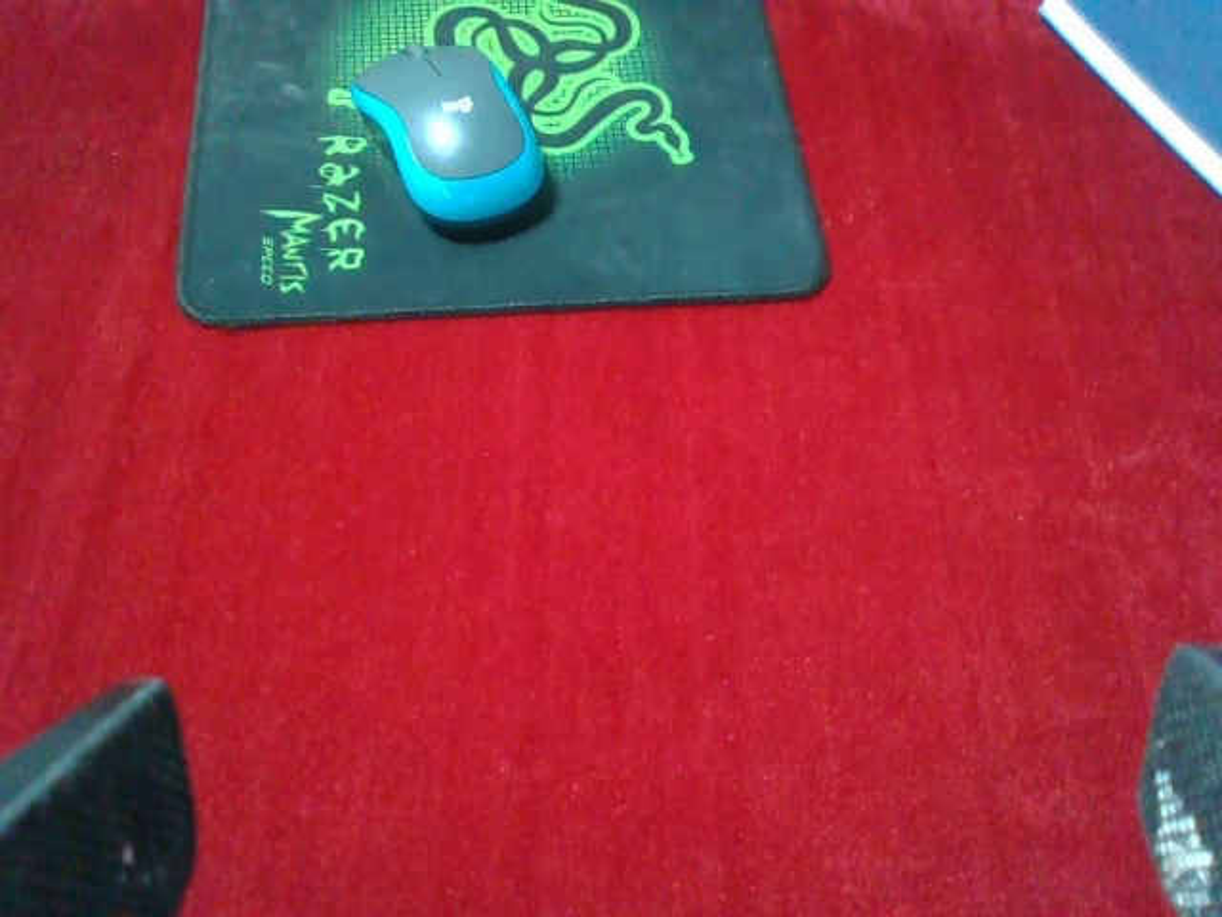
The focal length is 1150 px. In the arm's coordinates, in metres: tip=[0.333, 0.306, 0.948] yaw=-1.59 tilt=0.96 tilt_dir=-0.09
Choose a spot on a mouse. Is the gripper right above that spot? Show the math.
Mouse: at (451, 119)
Where the gripper would land: below the image
Offset right in the image ~ -0.045 m
Offset up in the image ~ 0.296 m
Image right, in the arm's axes = (cos(yaw), sin(yaw)) = (cos(-1.59), sin(-1.59)) = (-0.019, -1.000)
Image up, in the arm's axes = (-sin(yaw), cos(yaw)) = (1.000, -0.019)
Move = offset right * image right + offset up * image up = -0.045 * (-0.019, -1.000) + 0.296 * (1.000, -0.019) = (0.297, 0.039) m
New position = tip + move = (0.333, 0.306) + (0.297, 0.039) = (0.630, 0.345) m
Length of the move = sqrt(0.297**2 + 0.039**2) = 0.300 m
Lined up (within 0.02 m)? 0.300 >= 0.02, so no
